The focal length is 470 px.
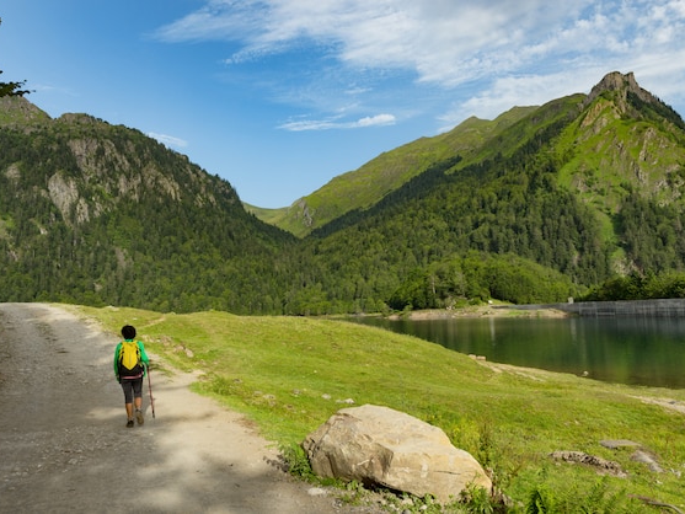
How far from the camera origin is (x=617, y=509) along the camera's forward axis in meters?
10.4

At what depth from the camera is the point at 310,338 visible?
45.7 metres

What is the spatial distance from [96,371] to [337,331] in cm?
2694

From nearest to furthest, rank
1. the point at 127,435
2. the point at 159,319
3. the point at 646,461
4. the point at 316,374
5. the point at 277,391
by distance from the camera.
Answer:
the point at 127,435
the point at 646,461
the point at 277,391
the point at 316,374
the point at 159,319

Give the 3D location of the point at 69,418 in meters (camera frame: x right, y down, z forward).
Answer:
(-10.31, 6.13, 17.89)

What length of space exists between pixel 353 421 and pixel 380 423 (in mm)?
788

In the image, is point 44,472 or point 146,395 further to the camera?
point 146,395

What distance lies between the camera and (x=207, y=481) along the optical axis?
11.8m

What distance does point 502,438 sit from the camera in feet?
76.0

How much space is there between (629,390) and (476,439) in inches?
1587

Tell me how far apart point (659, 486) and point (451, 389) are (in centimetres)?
1889

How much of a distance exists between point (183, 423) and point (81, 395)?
7441 mm

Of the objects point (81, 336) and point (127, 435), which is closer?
point (127, 435)

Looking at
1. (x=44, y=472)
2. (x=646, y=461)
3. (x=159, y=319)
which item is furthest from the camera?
(x=159, y=319)

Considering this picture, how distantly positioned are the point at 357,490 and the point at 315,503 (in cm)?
124

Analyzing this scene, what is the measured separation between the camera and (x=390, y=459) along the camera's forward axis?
445 inches

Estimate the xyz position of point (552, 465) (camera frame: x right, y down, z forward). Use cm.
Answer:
(829, 823, 1826)

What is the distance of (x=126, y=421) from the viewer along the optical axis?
17.8 meters

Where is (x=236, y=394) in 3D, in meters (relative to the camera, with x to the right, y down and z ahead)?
(-5.40, 7.05, 24.06)

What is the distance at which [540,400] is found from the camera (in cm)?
3194

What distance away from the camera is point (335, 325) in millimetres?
53518

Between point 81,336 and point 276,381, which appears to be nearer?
point 276,381

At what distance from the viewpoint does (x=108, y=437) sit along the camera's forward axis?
15612 millimetres
